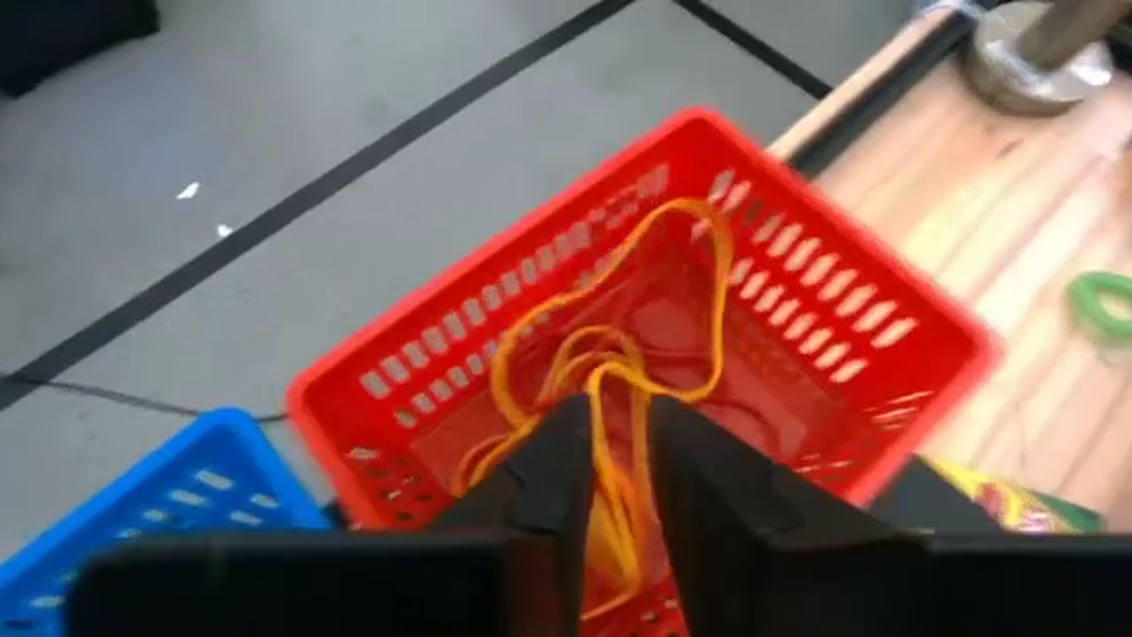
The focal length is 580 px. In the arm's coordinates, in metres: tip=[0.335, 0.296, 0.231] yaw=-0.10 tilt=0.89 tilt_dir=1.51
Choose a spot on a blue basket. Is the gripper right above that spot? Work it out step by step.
Blue basket: at (160, 514)
Spot straight below the gripper: (618, 510)
Gap right in the image ≈ -0.115 m
Gap up in the image ≈ -0.008 m
Image right, in the arm's axes = (cos(yaw), sin(yaw)) = (cos(-0.10), sin(-0.10)) = (0.995, -0.100)
Image up, in the arm's axes = (-sin(yaw), cos(yaw)) = (0.100, 0.995)
Move = gap right × image right + gap up × image up = -0.115 × (0.995, -0.100) + (-0.008) × (0.100, 0.995) = (-0.115, 0.004) m
Target = tip + move = (0.335, 0.296) + (-0.115, 0.004) = (0.220, 0.300) m
Length of the move = √((-0.115)² + 0.004²) = 0.115 m
Lined up (within 0.02 m)? 0.115 ≥ 0.02, so no
